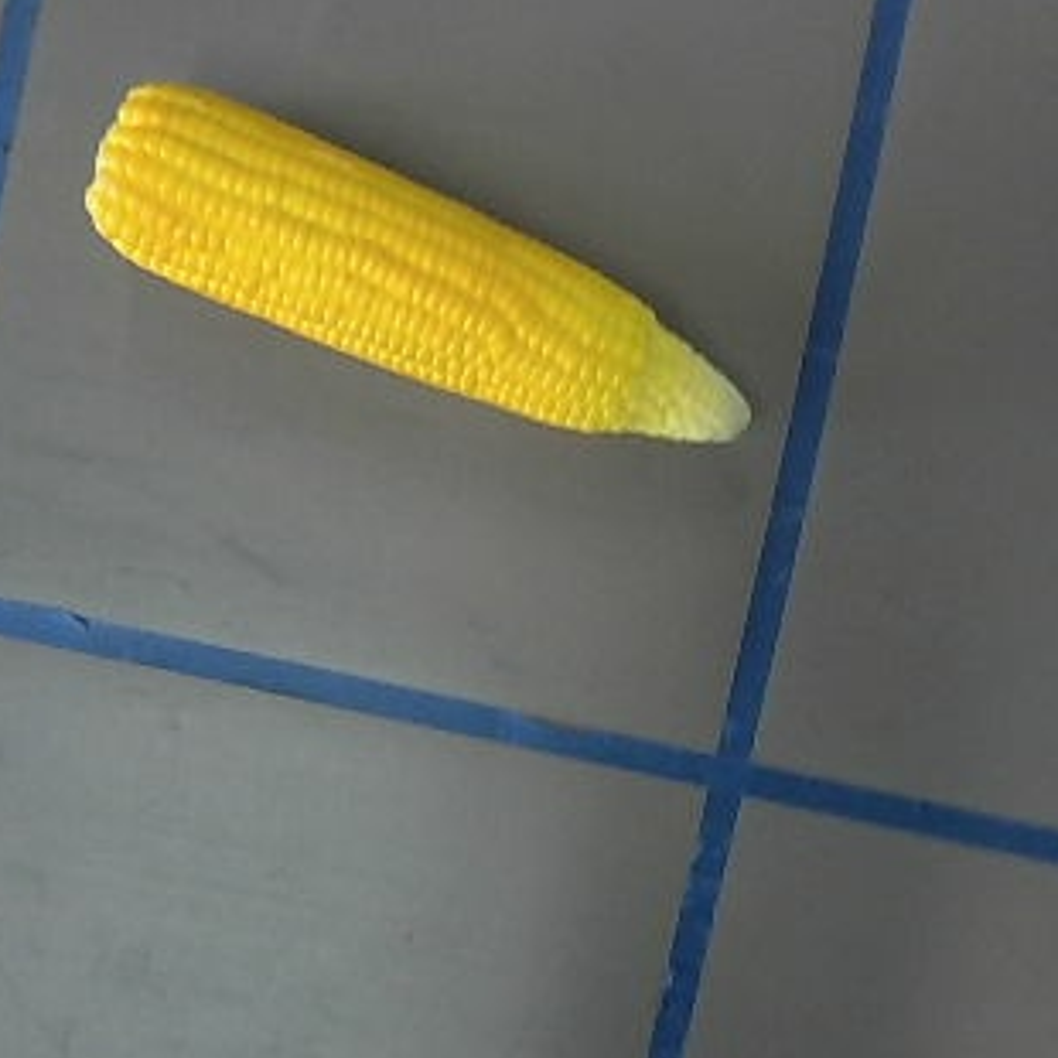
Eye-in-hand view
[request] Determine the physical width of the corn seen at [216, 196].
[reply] 0.047 meters
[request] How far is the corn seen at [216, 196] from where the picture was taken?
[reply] 0.398 meters
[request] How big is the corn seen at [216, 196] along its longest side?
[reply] 0.183 meters
